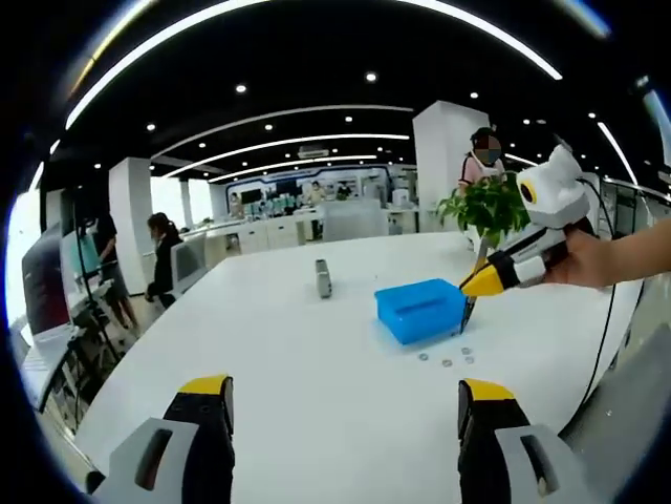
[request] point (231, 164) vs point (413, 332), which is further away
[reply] point (231, 164)
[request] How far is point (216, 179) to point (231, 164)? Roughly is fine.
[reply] 0.6 metres
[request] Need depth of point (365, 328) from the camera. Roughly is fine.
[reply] 0.4 metres
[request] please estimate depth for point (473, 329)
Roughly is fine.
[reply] 0.4 metres
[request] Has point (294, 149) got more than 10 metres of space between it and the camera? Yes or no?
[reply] no
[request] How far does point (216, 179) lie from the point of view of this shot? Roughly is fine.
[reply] 4.7 metres
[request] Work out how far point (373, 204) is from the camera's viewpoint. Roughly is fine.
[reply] 1.8 metres
